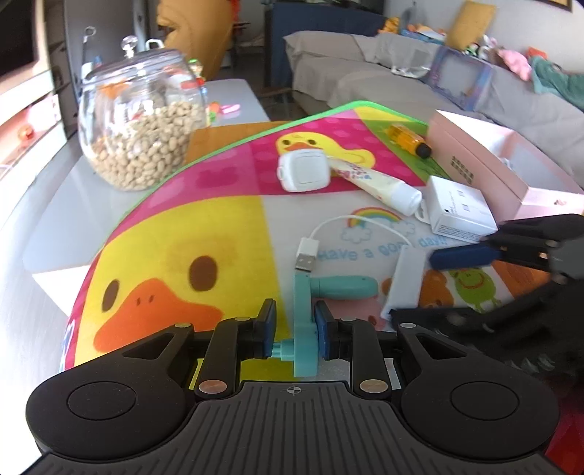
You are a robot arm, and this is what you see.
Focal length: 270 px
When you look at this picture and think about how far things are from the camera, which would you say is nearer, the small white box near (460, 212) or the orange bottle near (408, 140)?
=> The small white box.
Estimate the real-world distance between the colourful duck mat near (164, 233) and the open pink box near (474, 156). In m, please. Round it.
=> Approximately 0.34 m.
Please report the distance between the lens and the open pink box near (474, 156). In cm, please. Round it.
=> Approximately 25 cm.
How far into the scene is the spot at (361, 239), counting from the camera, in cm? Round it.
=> Approximately 22 cm.
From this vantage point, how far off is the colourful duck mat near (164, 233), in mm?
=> Approximately 217 mm.
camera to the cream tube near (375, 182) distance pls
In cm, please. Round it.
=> Approximately 25 cm.
